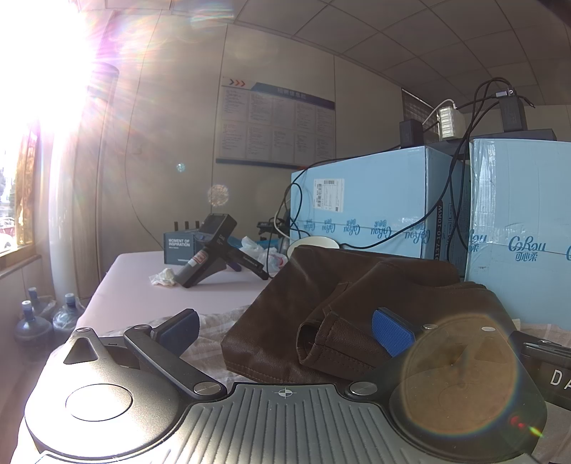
Prompt: Can you tell if the folded brown leather jacket located at <357, 296> is closer to the camera than the cluttered counter located at <129, 286>? Yes or no?
Response: Yes.

Prompt: Can you tell if point <93, 115> is closer to the camera than the crumpled tissue located at <164, 277>? Yes or no?
Response: No.

Prompt: Can you tell if point <355, 84> is closer to the camera than point <344, 321>? Yes or no?
Response: No.

Prompt: Can you tell if point <90, 276> is closer to the camera than point <335, 66>? Yes or no?
Response: Yes.

Prompt: Can you tell if point <330, 75> is closer to the camera than point <103, 196>? Yes or no?
Response: No.

Prompt: Let me check the distance from the crumpled tissue located at <164, 277> to the folded brown leather jacket located at <357, 296>. Use inches. Spell it out.
Response: Eighteen inches.

Prompt: Estimate the real-world distance between point <355, 84> and the cluttered counter located at <129, 286>. Use inches. Spell it out.
Response: One hundred twenty-two inches.

Prompt: Kindly provide the distance between point <103, 196> and point <335, 66>. Use inches. Spell it out.
Response: One hundred four inches.

